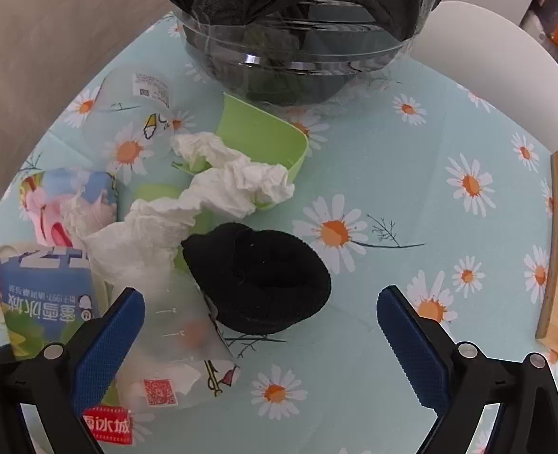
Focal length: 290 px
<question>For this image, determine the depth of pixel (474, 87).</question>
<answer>About 34.7 cm.</answer>
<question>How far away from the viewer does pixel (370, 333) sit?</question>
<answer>About 20.1 cm.</answer>
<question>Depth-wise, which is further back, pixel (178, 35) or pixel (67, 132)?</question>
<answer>Pixel (178, 35).</answer>
